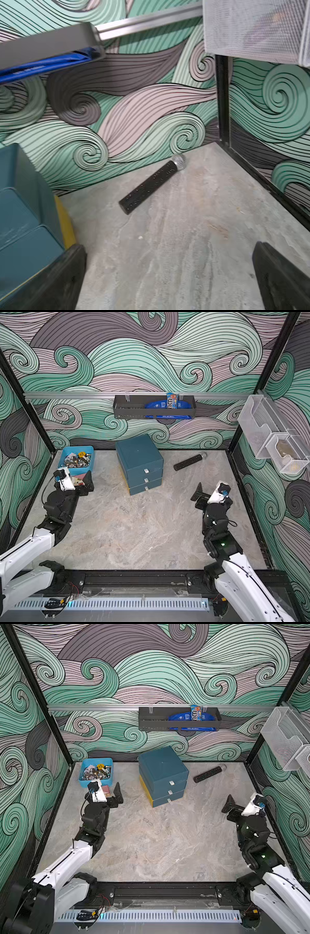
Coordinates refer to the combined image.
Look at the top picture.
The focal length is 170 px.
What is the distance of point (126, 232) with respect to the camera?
0.405 metres

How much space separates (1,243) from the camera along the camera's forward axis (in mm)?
254

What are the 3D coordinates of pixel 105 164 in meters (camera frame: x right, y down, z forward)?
(-0.173, 0.033, 0.635)

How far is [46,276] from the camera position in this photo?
77mm

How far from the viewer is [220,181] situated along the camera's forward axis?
457mm

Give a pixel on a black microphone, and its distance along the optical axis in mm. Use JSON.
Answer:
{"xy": [150, 185], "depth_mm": 481}

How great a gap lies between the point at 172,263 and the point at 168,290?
41mm

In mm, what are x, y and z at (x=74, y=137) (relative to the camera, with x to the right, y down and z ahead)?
(-258, -52, 576)

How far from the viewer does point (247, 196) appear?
399mm

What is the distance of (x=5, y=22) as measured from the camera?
1.390 feet

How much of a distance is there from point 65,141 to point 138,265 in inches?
16.62

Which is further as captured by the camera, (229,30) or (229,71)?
(229,71)

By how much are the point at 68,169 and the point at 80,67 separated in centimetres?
31.4

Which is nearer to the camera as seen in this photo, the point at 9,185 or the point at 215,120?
the point at 9,185

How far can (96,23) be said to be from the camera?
17.80 inches

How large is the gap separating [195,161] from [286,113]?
266 millimetres

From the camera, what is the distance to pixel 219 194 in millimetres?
425

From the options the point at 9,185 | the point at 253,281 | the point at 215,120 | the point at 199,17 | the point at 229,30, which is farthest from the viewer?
the point at 215,120
